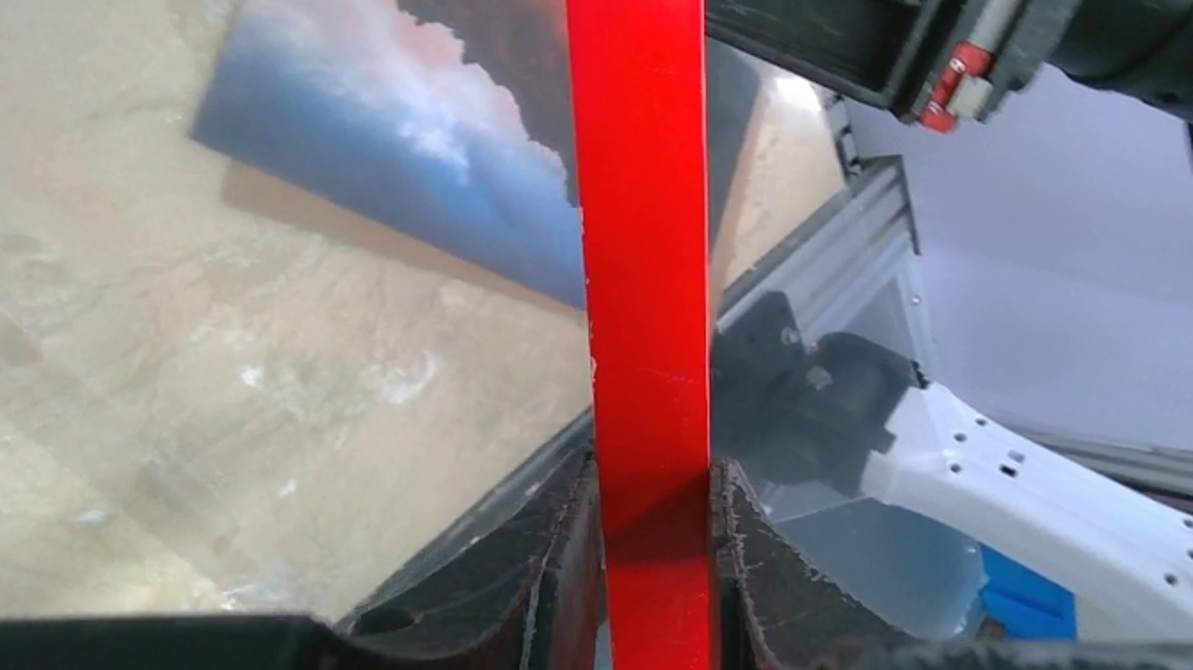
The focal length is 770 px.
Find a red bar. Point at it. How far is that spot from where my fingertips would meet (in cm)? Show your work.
Where the fingertips would meet: pixel (658, 468), depth ≈ 14.8 cm
Red bar: pixel (637, 176), depth ≈ 11.4 cm
Ahead = object depth - fingertip depth = 11.4 - 14.8 = -3.4 cm
Right of the fingertips ≈ -0.1 cm
Down from the fingertips ≈ -4.9 cm
Total distance = √(ahead² + right² + down²) = √((-3.4)² + (-0.1)² + (-4.9)²) = 6.0 cm
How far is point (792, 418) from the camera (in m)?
0.437
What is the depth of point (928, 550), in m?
0.819
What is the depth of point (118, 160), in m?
0.285
